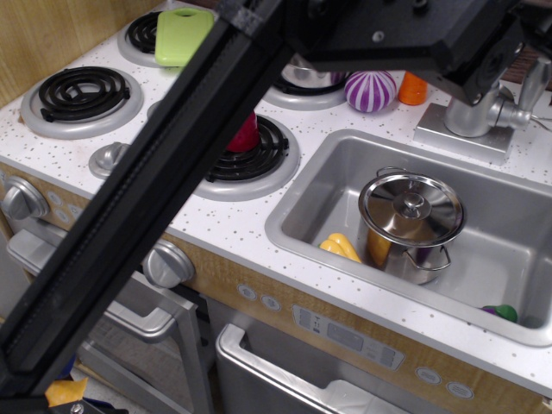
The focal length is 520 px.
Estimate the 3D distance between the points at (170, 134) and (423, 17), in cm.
8.8
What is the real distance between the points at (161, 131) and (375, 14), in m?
0.080
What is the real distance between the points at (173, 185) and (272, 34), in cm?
6.0
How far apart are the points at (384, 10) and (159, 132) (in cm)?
8.4
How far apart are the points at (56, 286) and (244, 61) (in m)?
0.101
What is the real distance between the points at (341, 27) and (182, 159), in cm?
7.0
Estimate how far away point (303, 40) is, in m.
0.175
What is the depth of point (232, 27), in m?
0.174
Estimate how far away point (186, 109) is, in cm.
17.4
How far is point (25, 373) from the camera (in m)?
0.186
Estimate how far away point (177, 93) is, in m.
0.179
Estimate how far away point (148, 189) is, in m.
0.174
